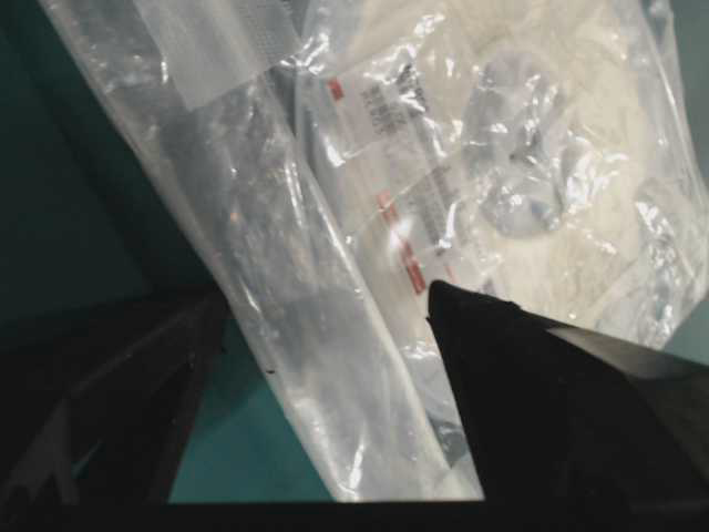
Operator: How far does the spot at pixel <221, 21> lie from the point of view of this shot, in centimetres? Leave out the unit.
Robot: 15.6
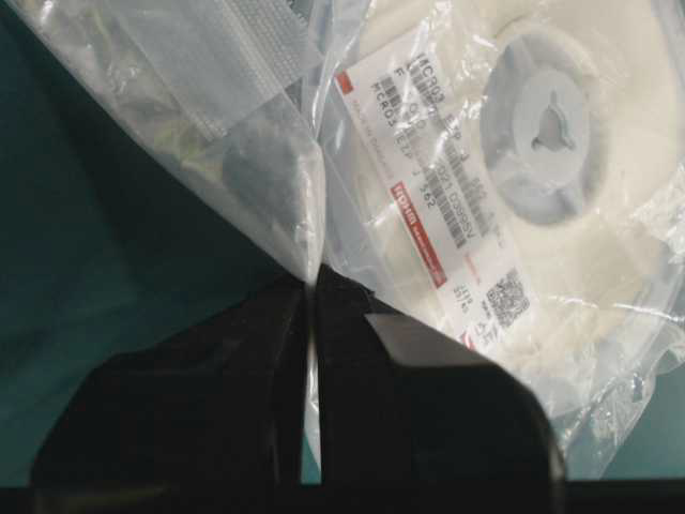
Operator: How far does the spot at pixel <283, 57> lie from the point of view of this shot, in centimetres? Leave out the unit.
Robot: 16.2
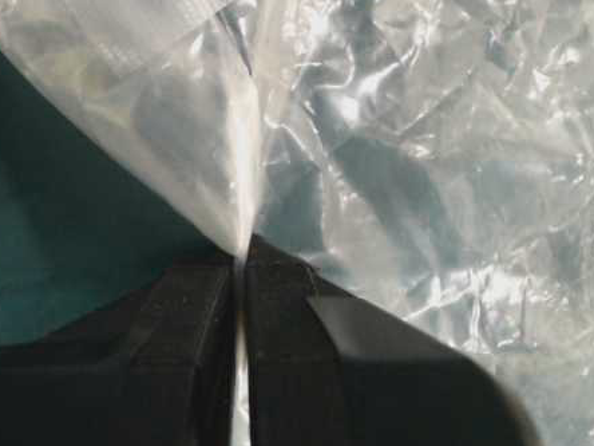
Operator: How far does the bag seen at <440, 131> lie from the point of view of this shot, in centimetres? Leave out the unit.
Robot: 18.7
